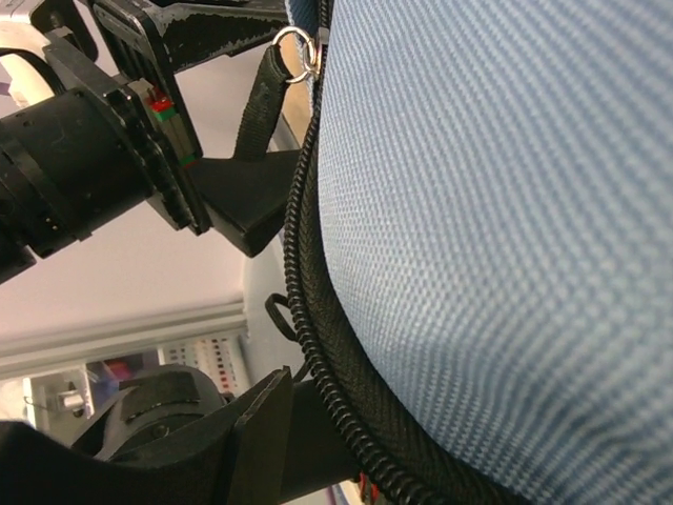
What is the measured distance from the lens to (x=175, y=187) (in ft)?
0.680

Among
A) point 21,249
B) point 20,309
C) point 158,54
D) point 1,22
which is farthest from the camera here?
point 20,309

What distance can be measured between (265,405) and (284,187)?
0.177 m

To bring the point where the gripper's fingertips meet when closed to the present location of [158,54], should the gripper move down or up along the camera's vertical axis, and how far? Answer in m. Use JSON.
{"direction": "up", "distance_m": 0.106}

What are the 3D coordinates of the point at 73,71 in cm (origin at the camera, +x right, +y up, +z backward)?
(-11.0, 7.6, -19.9)

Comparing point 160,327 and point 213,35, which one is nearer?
point 213,35

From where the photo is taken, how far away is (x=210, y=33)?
0.172 meters

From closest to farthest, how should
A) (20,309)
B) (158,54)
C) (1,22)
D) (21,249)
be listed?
(158,54) < (21,249) < (1,22) < (20,309)

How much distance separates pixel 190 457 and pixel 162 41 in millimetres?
144

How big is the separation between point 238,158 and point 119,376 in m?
0.414

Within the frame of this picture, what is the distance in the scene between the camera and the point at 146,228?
0.494 metres

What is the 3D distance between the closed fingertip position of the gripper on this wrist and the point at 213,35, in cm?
13.3

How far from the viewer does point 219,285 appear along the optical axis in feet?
1.946

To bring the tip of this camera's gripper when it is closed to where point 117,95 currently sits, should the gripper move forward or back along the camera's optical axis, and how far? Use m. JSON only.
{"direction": "forward", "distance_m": 0.035}

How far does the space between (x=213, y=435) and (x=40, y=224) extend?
0.154 m

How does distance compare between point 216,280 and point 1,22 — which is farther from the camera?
point 216,280

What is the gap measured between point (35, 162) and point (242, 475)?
0.165 metres

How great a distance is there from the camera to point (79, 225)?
20.3 cm

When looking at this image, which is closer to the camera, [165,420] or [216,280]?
[165,420]

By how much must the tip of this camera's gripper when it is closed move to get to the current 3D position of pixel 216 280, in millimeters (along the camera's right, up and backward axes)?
(-159, 3, -439)

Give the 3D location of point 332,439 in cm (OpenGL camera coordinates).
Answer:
(-0.2, -10.4, -25.3)

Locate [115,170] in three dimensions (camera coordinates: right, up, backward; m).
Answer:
(-0.095, 0.035, -0.203)

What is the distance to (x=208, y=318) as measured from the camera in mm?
610

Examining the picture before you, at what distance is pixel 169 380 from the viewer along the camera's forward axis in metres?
0.253

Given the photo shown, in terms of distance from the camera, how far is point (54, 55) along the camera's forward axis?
0.687 feet

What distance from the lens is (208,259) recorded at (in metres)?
0.554

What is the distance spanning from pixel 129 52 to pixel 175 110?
1.13 inches
